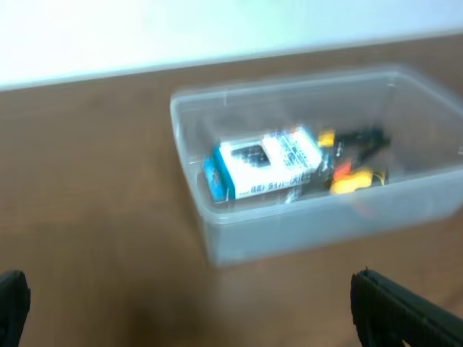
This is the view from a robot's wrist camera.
<question>Compute the distance along the gripper's forward axis from the finger tips to the container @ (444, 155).
[A] 182.3 centimeters
[B] 25.4 centimeters
[C] 94.5 centimeters
[D] 48.9 centimeters</question>
<answer>B</answer>
<question>Looking at the gripper, is the container off to its left or its right?
[A] right
[B] left</question>
<answer>A</answer>
